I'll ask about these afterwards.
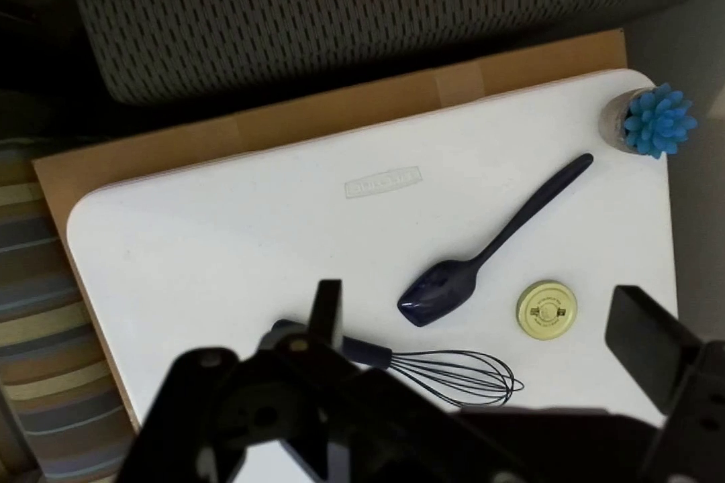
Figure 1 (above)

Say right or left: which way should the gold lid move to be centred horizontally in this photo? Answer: left
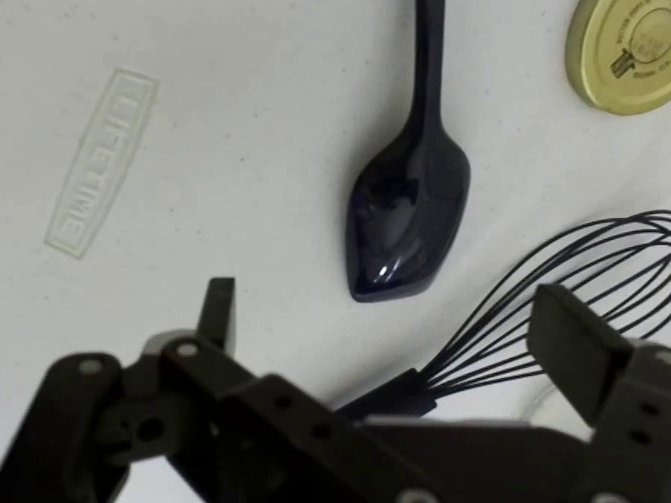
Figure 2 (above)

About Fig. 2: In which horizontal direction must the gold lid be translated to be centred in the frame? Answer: left
